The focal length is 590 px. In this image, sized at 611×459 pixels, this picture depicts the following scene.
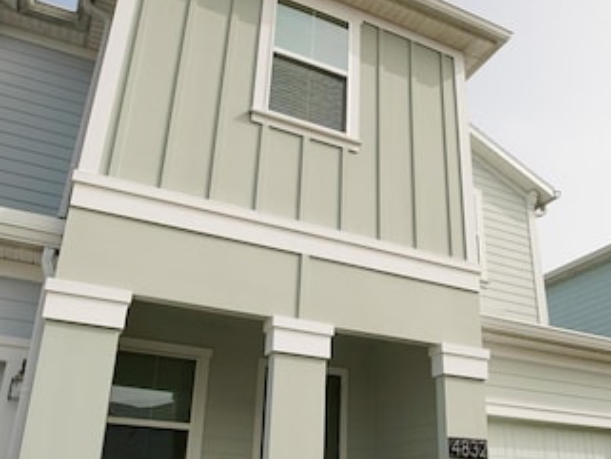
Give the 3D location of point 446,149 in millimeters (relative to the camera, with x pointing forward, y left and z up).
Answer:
(6290, -1519, 852)

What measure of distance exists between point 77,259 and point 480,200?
675 centimetres

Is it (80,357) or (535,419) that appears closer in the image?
(80,357)

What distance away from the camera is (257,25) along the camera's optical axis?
588 centimetres

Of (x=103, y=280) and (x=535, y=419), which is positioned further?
(x=535, y=419)

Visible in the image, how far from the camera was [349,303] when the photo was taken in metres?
5.09

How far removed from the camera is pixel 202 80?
17.7 ft

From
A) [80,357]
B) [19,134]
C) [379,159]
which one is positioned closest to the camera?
[80,357]

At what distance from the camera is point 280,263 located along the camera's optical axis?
4.97m

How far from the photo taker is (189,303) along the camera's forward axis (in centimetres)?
456

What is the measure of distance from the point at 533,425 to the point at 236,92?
480 cm

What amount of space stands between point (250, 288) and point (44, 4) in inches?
186

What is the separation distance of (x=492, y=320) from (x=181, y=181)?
345 cm

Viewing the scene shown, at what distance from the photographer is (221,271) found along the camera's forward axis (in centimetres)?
474

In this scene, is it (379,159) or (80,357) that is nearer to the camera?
(80,357)

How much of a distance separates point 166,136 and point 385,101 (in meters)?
2.35

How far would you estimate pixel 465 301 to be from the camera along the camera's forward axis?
220 inches

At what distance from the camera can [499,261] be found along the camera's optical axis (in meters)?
9.04

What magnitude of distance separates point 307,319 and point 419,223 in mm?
1637

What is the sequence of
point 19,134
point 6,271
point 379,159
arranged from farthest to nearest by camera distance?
point 19,134
point 379,159
point 6,271

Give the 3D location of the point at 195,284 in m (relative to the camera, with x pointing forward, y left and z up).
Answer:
(4.61, 0.85, -0.43)

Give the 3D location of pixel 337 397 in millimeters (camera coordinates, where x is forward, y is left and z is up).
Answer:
(6617, -376, -1924)

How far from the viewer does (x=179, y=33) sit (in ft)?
18.1
